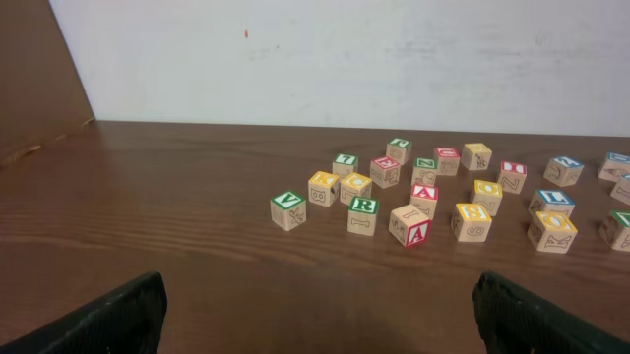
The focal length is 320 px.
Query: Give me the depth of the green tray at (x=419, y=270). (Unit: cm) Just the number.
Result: green tray not found
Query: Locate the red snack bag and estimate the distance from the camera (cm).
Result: not in frame
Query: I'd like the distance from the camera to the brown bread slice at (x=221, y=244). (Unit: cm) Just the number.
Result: can't see any brown bread slice
Query: Point to a white wall.
Result: (x=345, y=59)
